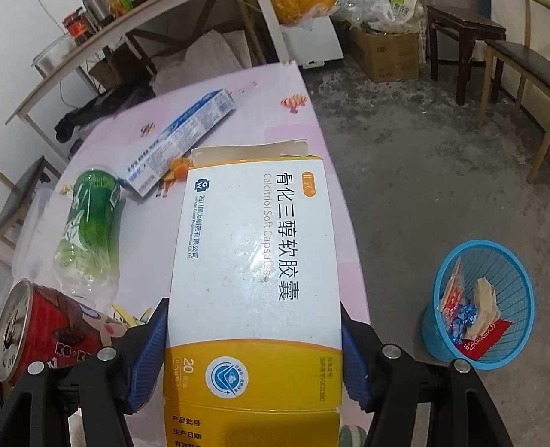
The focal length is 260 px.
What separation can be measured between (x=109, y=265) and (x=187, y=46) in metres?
1.36

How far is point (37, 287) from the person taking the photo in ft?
0.28

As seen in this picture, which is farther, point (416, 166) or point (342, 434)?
point (416, 166)

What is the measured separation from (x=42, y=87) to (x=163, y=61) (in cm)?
67.5

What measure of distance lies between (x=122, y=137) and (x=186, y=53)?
877mm

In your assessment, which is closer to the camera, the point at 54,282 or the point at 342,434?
the point at 342,434

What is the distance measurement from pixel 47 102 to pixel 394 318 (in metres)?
1.86

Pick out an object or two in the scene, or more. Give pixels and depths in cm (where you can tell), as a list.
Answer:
- white-and-yellow cardboard medicine box (254, 295): 9.8 cm
- blue-and-white toothpaste carton (181, 136): 33.0 cm
- pink patterned tabletop (284, 132): 32.0 cm
- blue plastic mesh wastebasket (508, 269)
- green-labelled clear plastic bottle (91, 226)

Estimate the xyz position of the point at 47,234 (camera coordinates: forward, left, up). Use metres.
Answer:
(0.366, 0.429, -0.016)

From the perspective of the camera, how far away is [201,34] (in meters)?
1.27

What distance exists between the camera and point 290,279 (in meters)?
0.10

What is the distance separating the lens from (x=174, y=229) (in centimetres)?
27.1

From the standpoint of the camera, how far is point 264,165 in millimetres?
128

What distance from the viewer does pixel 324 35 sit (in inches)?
48.35

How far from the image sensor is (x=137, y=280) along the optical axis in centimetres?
24.4

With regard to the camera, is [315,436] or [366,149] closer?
[315,436]

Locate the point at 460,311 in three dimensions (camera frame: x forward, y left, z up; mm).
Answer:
(432, -394, -175)

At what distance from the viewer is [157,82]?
987 mm
